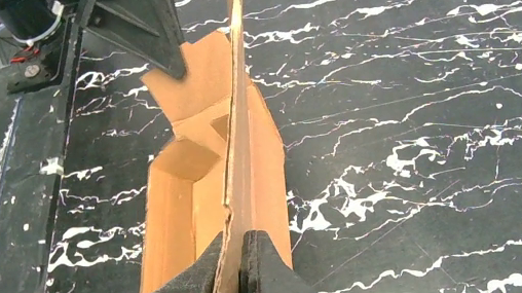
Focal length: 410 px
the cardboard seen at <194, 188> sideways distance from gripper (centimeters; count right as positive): -5
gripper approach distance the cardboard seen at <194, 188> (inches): 6
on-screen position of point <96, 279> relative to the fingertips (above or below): below
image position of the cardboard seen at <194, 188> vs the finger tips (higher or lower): higher
